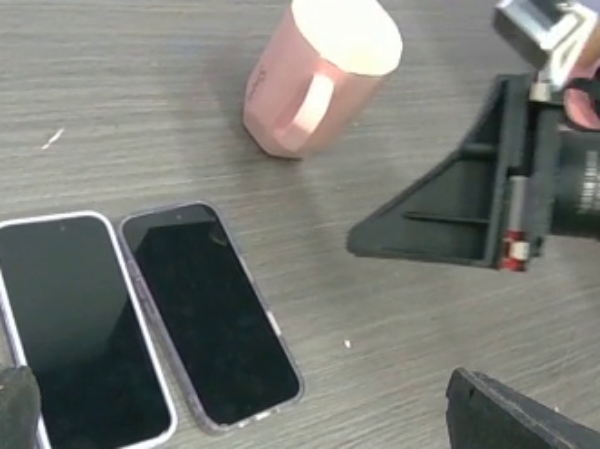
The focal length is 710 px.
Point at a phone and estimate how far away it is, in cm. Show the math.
Position in the image: (67, 303)
Opposite edges: (13, 353), (142, 317)
Size in pixels = sqrt((142 - 13)**2 + (353 - 317)**2) = 134 px
True size ~ 7.6 cm
Distance = focal length * true size / size in pixels = 710 * 7.6 / 134 = 40.3 cm
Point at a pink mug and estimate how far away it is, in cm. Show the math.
Position in the image: (334, 49)
Opposite edges: (266, 45), (368, 100)
Size in pixels = sqrt((368 - 266)**2 + (100 - 45)**2) = 116 px
True size ~ 7.7 cm
Distance = focal length * true size / size in pixels = 710 * 7.7 / 116 = 47.1 cm
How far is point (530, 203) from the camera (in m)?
0.352
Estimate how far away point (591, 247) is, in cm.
65.5
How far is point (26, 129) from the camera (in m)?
0.458
